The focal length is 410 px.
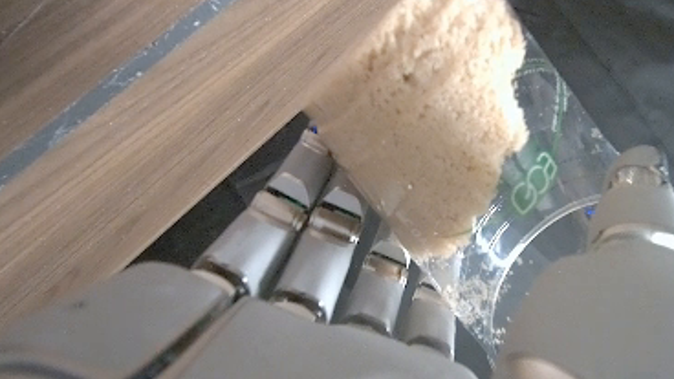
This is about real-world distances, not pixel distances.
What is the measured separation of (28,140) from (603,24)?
724 millimetres

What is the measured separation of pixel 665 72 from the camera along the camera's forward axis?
0.60m

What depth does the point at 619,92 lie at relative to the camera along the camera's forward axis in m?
0.59

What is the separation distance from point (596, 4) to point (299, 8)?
1.731ft

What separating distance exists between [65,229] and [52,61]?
0.550ft

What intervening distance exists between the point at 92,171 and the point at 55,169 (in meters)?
0.03

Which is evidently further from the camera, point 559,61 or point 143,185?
point 559,61

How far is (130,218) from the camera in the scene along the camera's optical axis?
0.43m

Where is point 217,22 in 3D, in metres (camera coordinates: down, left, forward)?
(-0.103, 0.076, 0.308)

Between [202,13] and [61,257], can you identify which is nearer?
[202,13]

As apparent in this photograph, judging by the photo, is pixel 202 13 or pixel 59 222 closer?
pixel 202 13

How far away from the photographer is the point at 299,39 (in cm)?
41.4

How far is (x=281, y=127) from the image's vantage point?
1.823 feet

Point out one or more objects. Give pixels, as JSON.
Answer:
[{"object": "sugar cup", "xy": [433, 119]}]

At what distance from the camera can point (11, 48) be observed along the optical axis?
0.714ft

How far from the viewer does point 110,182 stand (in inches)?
14.14

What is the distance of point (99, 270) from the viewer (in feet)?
1.54

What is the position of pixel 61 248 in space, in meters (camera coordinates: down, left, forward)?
(0.047, 0.219, 0.379)
